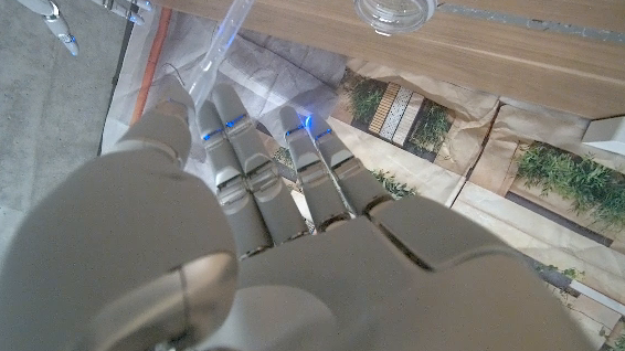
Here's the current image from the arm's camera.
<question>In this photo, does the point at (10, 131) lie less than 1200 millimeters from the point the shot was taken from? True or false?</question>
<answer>true</answer>
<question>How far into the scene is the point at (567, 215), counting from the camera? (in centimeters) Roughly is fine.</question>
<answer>55 centimeters</answer>
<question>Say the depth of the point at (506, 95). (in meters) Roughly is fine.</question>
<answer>0.56 meters</answer>
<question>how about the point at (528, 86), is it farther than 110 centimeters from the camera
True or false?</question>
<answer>false</answer>
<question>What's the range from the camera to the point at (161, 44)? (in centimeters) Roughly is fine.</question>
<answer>78 centimeters</answer>
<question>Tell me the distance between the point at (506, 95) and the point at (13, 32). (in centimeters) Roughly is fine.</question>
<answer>120 centimeters</answer>
